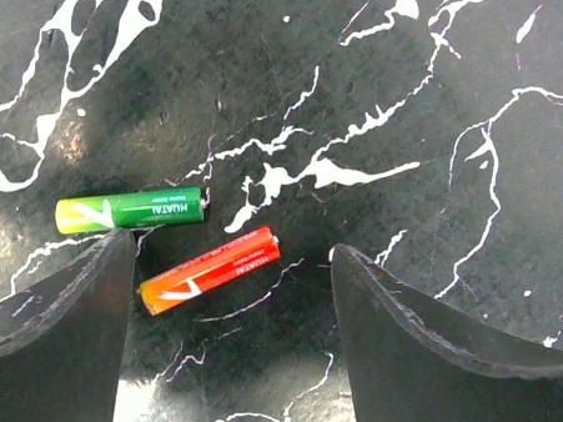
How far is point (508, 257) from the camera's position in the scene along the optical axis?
16.4cm

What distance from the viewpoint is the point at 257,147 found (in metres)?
0.15

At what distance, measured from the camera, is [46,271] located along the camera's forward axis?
0.484ft

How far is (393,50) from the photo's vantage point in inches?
6.18

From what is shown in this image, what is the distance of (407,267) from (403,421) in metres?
0.08

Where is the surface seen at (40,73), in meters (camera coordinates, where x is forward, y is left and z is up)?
(0.145, 0.075, 0.043)

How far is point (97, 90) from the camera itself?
147 millimetres

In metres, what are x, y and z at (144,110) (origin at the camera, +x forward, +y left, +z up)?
(0.149, 0.043, 0.031)

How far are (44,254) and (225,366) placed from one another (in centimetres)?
6.7

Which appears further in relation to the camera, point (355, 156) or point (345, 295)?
point (355, 156)

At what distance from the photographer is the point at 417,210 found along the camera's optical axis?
160 millimetres

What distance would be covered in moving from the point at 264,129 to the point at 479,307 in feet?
0.30

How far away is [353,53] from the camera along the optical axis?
15.6 cm

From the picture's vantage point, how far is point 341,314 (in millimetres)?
136

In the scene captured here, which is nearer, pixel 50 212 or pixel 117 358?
pixel 117 358

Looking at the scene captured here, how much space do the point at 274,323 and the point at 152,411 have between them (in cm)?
4.7

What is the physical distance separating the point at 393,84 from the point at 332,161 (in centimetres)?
3.2

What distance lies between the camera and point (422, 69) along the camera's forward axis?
0.520 ft

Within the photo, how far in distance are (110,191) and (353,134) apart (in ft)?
0.26

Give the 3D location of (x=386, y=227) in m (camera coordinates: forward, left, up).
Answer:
(0.159, -0.033, -0.005)
